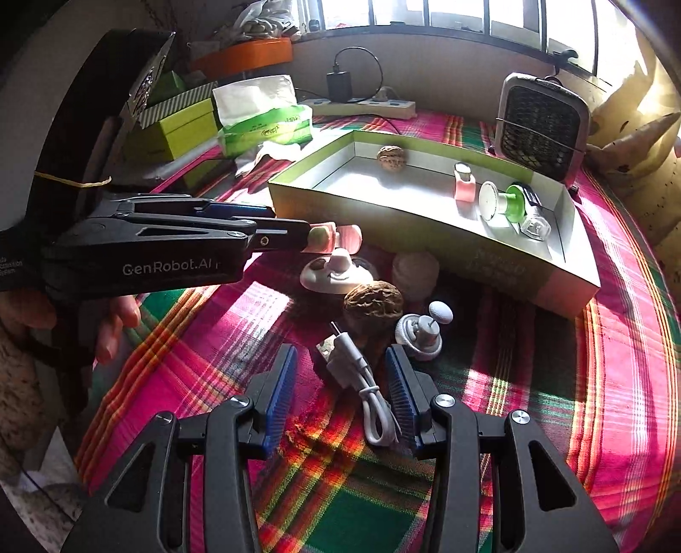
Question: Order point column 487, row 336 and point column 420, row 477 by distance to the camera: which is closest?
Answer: point column 420, row 477

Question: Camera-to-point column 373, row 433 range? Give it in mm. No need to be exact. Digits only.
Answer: 100

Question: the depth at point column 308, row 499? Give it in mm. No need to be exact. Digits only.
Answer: 86

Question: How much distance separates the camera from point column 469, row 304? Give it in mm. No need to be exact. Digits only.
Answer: 143

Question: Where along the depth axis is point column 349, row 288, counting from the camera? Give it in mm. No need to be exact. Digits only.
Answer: 139

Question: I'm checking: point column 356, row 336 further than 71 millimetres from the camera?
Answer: yes

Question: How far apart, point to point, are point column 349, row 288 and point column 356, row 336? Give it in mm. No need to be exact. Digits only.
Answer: 26

